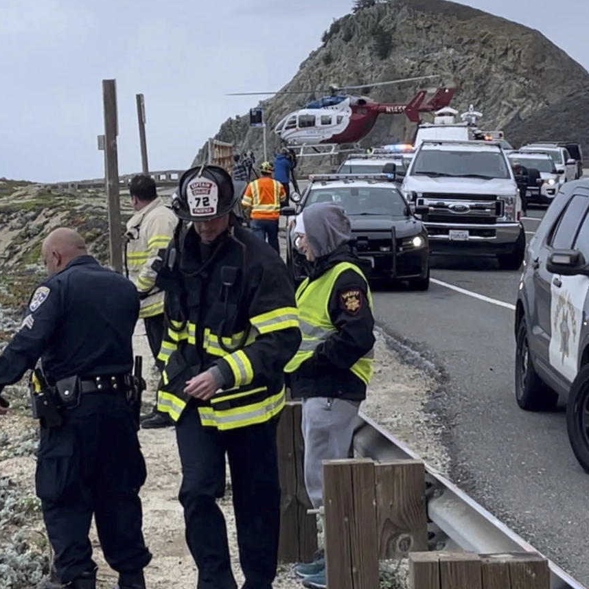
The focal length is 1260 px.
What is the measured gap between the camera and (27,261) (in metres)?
31.7

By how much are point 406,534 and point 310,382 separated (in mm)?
1199

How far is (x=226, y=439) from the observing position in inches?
197

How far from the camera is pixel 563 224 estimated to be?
9.65 meters

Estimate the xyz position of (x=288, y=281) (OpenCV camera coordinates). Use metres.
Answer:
(-0.02, -0.05, 5.00)

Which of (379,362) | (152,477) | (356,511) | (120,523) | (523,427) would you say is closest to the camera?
(356,511)

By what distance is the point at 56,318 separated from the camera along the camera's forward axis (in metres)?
5.48

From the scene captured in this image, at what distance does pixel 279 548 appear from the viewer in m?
5.99

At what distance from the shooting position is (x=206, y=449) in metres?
4.93

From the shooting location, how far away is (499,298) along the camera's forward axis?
17.7 meters

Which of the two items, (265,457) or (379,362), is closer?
(265,457)

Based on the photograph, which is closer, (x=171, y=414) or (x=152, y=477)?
(x=171, y=414)

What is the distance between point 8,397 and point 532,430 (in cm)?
454

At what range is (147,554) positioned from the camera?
5664 millimetres

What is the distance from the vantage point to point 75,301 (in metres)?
5.56

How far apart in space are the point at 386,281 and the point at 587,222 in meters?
10.1

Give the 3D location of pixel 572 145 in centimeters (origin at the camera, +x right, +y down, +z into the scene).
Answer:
(1152, -616, 5205)

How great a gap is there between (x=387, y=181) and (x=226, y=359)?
54.3ft

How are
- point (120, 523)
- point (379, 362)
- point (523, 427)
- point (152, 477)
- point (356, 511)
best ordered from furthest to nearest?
1. point (379, 362)
2. point (523, 427)
3. point (152, 477)
4. point (120, 523)
5. point (356, 511)

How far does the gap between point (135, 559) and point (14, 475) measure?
2728mm

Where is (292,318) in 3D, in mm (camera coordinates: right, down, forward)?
(-9, 96, 4950)

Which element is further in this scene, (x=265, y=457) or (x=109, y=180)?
(x=109, y=180)

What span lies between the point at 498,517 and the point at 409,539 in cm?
230
